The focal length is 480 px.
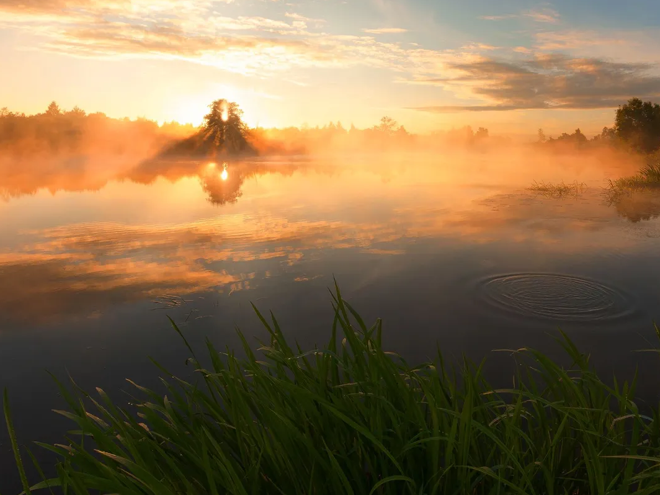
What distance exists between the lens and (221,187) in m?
24.9

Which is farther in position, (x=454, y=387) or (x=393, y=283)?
(x=393, y=283)

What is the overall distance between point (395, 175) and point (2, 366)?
30.0 metres

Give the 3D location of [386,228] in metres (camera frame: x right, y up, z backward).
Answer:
(1.62, 0.54, -13.62)

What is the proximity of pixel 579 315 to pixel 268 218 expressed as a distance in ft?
34.1

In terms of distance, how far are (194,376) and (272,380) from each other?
329 cm

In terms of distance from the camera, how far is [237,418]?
261 cm

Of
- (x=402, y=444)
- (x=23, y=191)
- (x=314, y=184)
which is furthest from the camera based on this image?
(x=314, y=184)

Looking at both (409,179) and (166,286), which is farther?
(409,179)

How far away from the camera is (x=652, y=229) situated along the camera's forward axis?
12495mm

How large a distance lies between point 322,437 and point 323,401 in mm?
253

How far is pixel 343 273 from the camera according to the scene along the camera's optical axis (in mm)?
9350

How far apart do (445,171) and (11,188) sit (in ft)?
98.3

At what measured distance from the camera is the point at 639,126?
36713 millimetres

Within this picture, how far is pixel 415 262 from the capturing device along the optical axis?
10040mm

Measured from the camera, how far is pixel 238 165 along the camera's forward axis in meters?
45.5

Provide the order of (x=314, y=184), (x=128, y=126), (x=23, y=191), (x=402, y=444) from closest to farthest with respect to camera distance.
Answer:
1. (x=402, y=444)
2. (x=23, y=191)
3. (x=314, y=184)
4. (x=128, y=126)

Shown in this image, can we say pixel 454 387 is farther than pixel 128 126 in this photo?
No

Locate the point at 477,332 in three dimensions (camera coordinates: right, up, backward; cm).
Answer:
(203, -116, -652)

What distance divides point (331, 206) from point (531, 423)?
15.6 metres

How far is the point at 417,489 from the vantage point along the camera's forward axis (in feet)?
8.09

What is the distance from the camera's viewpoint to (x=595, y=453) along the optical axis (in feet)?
6.72

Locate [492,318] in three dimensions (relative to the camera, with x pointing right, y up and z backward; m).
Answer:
(2.37, -1.04, -6.94)
